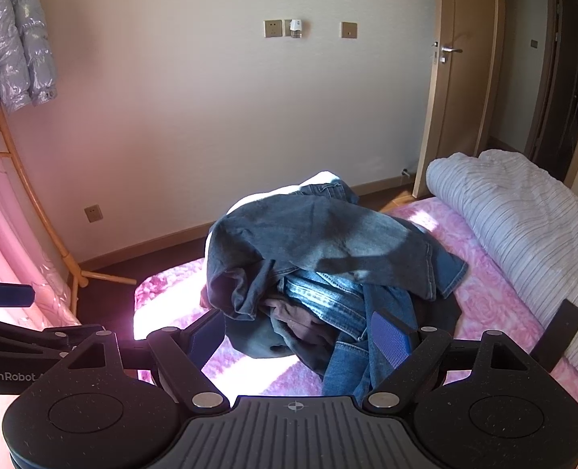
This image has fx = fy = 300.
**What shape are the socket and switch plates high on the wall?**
Roughly square

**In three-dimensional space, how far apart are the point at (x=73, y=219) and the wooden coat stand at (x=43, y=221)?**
25.1 cm.

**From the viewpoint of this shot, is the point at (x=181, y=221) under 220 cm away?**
Yep.

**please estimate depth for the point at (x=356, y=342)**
47.7 cm.

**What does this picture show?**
A black robotic gripper faces a pile of dark and denim clothes on a pink floral bed in a sunlit room.

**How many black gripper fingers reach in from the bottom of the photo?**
Two

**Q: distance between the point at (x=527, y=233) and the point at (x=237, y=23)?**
128.1 cm.

